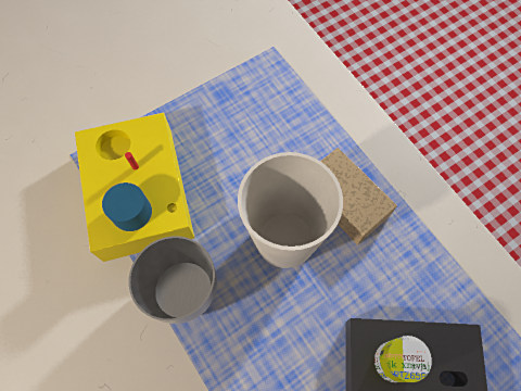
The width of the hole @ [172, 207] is 1.0 cm.
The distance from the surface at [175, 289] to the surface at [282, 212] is 12.9 cm.
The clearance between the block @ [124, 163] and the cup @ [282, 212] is 5.8 cm.
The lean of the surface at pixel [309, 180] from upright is 7°.
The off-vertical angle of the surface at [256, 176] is 8°.
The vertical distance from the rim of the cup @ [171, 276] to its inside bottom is 5.6 cm.
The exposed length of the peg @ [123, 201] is 2.8 cm.
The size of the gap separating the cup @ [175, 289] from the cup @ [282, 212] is 3.9 cm.
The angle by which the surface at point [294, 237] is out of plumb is 90°.
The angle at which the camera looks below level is 67°.
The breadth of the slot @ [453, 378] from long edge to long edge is 1.2 cm.
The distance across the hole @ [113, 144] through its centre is 3.5 cm.
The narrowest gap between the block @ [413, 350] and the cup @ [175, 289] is 12.3 cm.
